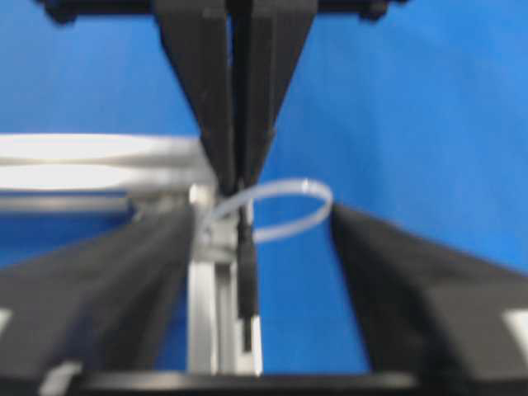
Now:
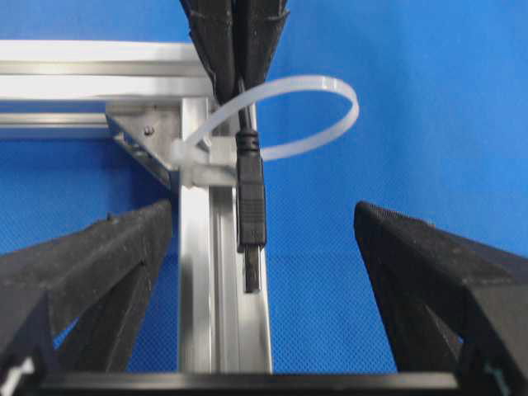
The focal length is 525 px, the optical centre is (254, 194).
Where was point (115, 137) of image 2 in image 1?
[133, 217]
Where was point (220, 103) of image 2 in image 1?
[223, 196]
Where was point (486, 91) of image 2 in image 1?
[447, 177]
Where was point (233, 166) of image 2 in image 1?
[233, 246]
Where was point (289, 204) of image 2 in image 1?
[280, 275]
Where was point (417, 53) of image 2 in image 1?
[389, 143]
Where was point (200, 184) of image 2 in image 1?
[206, 259]
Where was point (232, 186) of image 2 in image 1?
[232, 263]
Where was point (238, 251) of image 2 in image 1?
[237, 318]
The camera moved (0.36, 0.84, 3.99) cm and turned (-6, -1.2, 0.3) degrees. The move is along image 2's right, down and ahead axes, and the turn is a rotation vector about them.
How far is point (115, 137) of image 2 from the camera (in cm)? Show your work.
Same point in image 1: (133, 217)
Lens distortion: small
With the camera's turn undone = (133, 217) rotated by (6, 1.2, -0.3) degrees = (144, 163)
Disparity in x = 144 - 115 = 29 px
Pixels from centre = 144 - 254 = -110 px
Depth = (focal length * move right - pixels from centre * move ahead) / disparity = (525 * 0.36 - (-110) * 3.99) / 29 = (189 - (-438.9)) / 29 = 627.9 / 29 = 21.7 cm
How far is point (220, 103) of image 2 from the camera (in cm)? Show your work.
Same point in image 1: (223, 196)
Lens distortion: small
With the camera's turn undone = (223, 196) rotated by (6, 1.2, -0.3) degrees = (234, 141)
Disparity in y = 141 - 103 = 38 px
Pixels from centre = 141 - 194 = -53 px
Depth = (focal length * move down - pixels from centre * move ahead) / disparity = (525 * 0.84 - (-53) * 3.99) / 38 = (441 - (-211.47)) / 38 = 652.47 / 38 = 17.2 cm
